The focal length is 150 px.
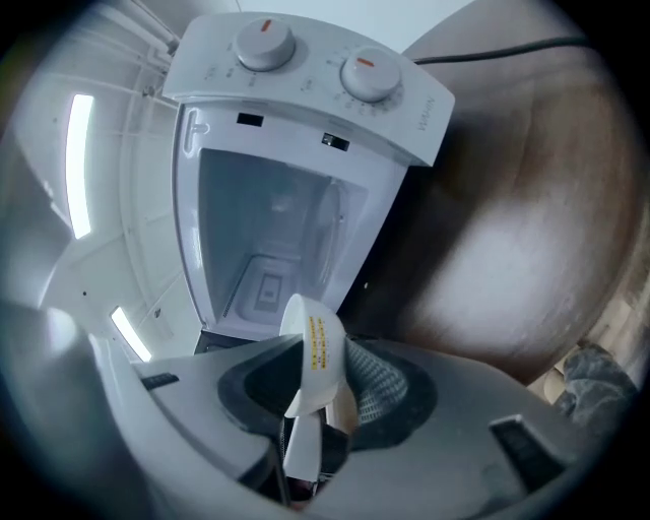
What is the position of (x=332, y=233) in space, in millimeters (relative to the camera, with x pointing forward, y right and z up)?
(232, 8, 42)

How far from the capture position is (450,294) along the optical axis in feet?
0.313

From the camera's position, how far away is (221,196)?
0.175 meters

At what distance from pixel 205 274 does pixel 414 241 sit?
25.9 cm

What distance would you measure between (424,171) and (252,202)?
374 mm

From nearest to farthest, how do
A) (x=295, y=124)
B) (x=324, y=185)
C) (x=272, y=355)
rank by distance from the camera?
1. (x=272, y=355)
2. (x=295, y=124)
3. (x=324, y=185)

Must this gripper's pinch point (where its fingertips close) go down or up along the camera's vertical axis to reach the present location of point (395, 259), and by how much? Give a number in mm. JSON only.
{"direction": "up", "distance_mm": 54}

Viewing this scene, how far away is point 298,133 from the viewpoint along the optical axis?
11.1 cm

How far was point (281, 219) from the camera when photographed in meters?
0.428

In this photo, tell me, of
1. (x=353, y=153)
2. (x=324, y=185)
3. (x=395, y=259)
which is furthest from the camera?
(x=324, y=185)

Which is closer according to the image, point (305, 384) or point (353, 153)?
point (305, 384)

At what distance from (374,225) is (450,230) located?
0.082 meters

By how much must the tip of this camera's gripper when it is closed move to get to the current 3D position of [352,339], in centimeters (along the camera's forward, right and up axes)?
(-0.9, 2.5, -0.1)

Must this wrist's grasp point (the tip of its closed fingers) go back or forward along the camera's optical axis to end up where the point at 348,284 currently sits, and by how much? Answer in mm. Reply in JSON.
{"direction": "forward", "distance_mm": 110}

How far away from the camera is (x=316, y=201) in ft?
1.344

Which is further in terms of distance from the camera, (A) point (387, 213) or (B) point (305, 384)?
(A) point (387, 213)

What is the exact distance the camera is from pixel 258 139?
0.109 metres

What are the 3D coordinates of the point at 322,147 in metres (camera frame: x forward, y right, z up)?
(0.120, -0.004, 0.102)

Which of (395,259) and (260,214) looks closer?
(395,259)

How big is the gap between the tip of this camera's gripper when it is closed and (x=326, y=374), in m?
0.031

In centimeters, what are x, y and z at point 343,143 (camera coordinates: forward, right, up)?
(12.0, 1.5, 10.6)

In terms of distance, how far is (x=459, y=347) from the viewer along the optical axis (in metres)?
0.078

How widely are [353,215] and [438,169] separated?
3.95 inches

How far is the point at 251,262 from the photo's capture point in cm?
41.3

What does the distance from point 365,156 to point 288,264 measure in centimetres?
39.5

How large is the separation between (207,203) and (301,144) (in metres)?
0.122

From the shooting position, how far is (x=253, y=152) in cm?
11.5
